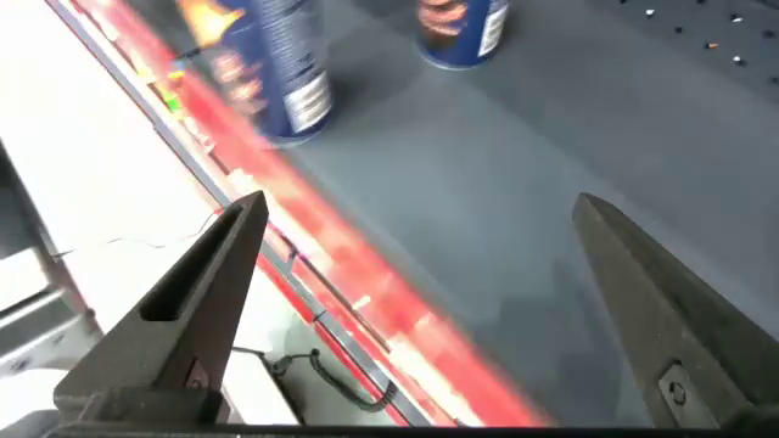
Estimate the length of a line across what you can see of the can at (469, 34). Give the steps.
Actual span ≈ 5.8 cm
Edge pixels: (421, 34), (500, 34)
Span in the image = 500 − 421 = 79 px
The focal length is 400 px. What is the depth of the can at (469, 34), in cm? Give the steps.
Depth = focal length × actual span / span in the image = 400 × 5.8 / 79 = 29.4 cm
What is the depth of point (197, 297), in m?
0.080
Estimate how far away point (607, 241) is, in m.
0.104
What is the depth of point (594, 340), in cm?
21.8
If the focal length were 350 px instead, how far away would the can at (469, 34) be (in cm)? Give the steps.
Depth = focal length × actual span / span in the image = 350 × 5.8 / 79 = 25.7 cm
